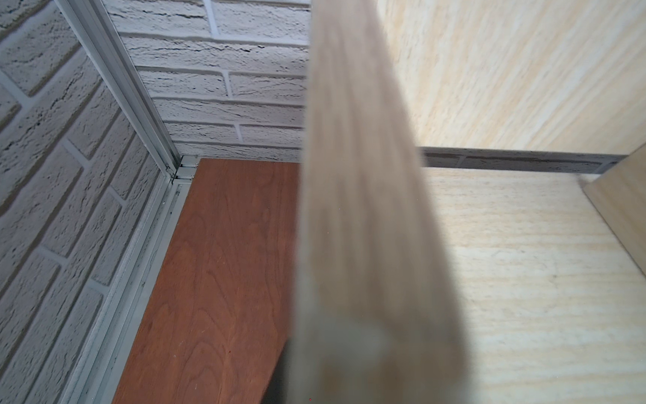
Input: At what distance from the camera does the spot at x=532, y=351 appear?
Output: The depth is 4.6 in.
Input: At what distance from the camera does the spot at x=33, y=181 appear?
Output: The depth is 11.1 in.
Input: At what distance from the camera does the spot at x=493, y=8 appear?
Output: The depth is 3.5 in.
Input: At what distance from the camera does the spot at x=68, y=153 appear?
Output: The depth is 12.6 in.
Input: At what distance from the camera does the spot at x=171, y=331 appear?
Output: The depth is 13.5 in.
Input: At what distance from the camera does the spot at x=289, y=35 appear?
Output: The depth is 13.7 in.
